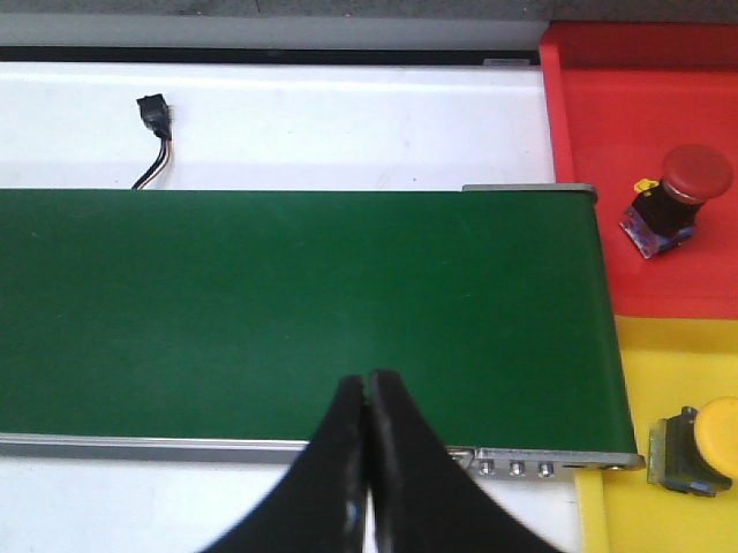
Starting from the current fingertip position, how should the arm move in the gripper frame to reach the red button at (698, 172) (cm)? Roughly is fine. right 19 cm, up 0 cm, forward 23 cm
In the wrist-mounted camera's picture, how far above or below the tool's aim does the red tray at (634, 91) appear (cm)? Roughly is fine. up 4 cm
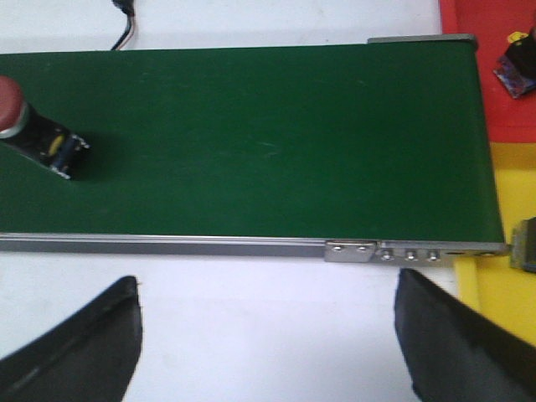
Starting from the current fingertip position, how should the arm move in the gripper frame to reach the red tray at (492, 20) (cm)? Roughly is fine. right 20 cm, up 8 cm, forward 32 cm
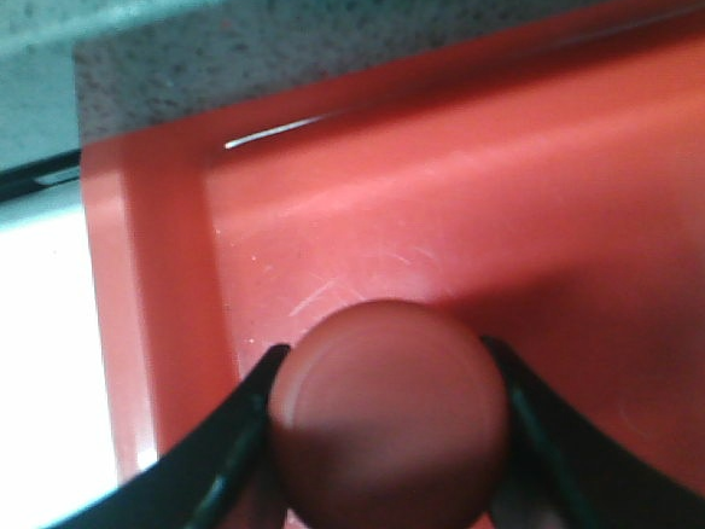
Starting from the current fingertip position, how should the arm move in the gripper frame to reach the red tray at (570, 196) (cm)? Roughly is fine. right 5 cm, up 2 cm, forward 7 cm
